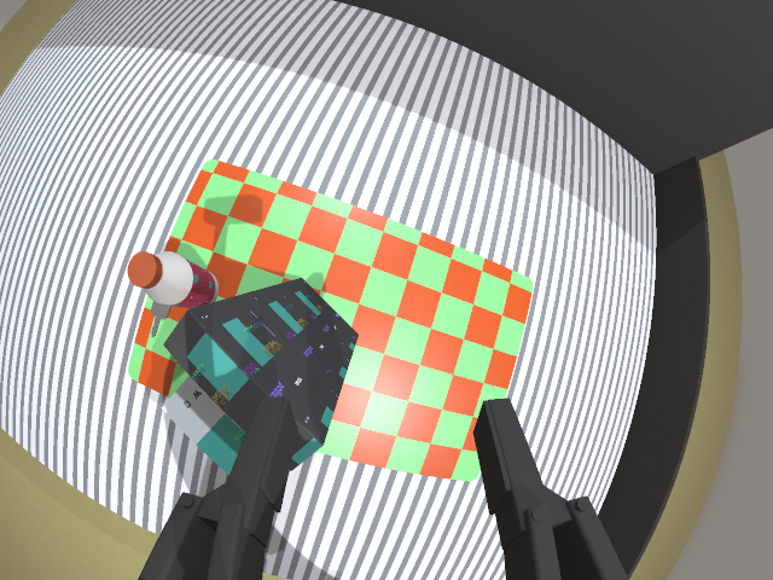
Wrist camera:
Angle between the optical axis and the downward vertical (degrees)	14°
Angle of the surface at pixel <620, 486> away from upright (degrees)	0°
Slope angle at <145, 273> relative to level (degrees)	0°
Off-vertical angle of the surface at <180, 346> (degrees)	73°
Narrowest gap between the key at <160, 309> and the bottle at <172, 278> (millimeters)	20mm
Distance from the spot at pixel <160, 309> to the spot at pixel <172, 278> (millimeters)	148mm
